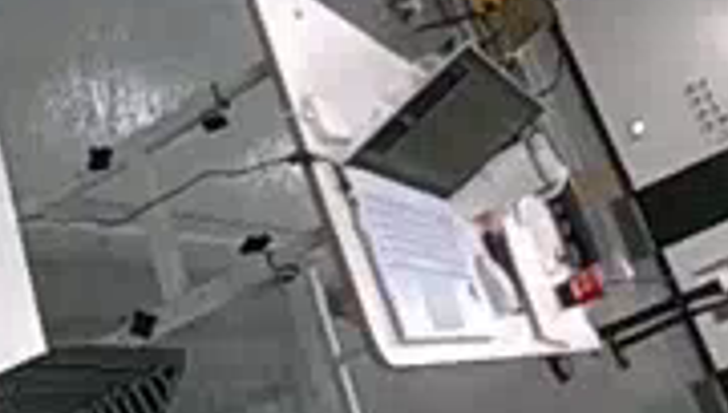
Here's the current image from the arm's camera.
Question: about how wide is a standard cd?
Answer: about 12 cm

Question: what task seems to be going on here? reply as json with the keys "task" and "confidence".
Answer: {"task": "unclear, maybe moving around or working near a desk with a laptop", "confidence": "low"}

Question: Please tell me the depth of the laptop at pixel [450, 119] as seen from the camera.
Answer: That's 124 centimetres.

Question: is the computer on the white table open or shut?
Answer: it's open, with the screen raised and the keyboard showing.

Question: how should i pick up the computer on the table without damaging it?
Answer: unplug any cables, close it gently, lift by the base

